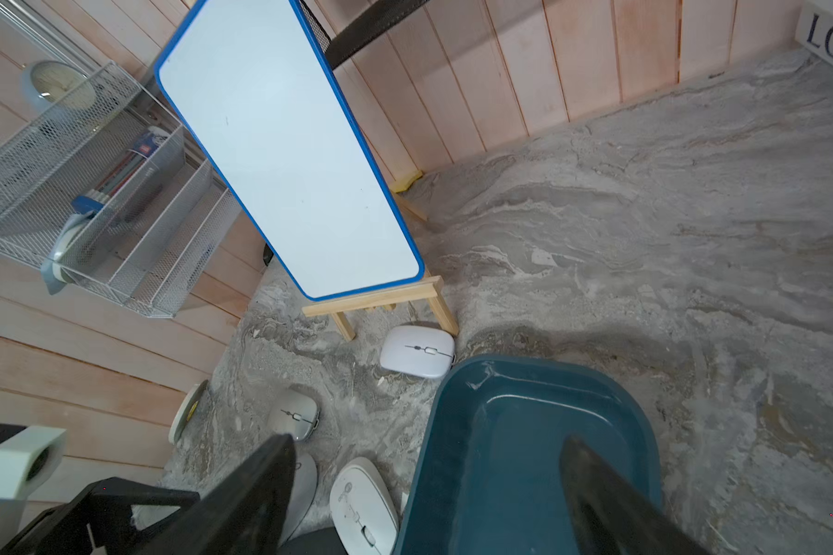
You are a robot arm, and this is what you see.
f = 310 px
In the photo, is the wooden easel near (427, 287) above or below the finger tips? above
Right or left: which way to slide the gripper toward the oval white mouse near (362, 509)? left
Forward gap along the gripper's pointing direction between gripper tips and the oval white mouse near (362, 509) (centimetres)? 12.2 centimetres
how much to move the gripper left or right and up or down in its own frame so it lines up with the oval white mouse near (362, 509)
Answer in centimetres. 6.7 centimetres left, then 25.9 centimetres down
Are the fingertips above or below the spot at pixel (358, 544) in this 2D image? above
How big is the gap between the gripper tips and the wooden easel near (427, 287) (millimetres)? 247 millimetres
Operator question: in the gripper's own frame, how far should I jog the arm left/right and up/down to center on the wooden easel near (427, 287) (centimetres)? 0.2 centimetres left, then 7.7 centimetres down
